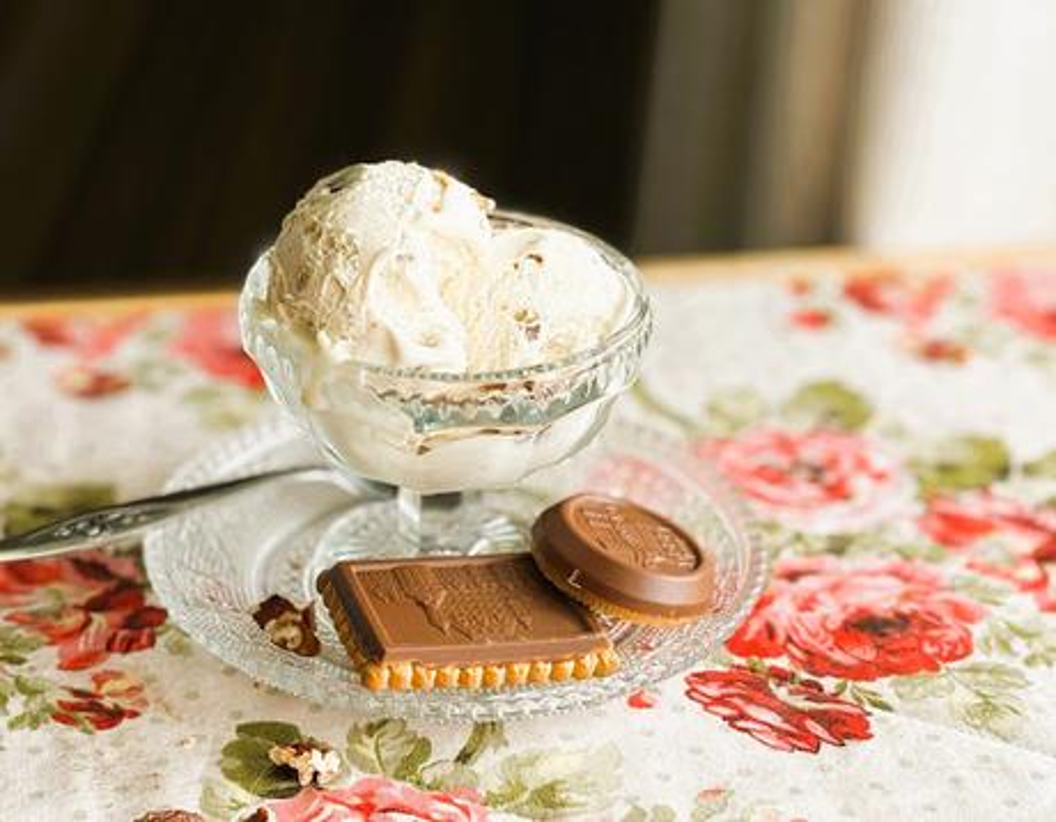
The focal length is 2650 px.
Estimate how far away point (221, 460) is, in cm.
66.4
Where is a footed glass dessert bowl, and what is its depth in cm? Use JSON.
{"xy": [441, 423], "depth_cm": 57.7}
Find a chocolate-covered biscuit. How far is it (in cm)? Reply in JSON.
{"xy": [460, 623], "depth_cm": 56.5}
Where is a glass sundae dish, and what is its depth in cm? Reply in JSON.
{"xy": [439, 347], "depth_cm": 58.0}
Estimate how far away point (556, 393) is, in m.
0.58
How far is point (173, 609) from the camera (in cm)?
59.2
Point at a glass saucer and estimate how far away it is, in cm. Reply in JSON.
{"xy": [306, 510], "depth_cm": 65.1}
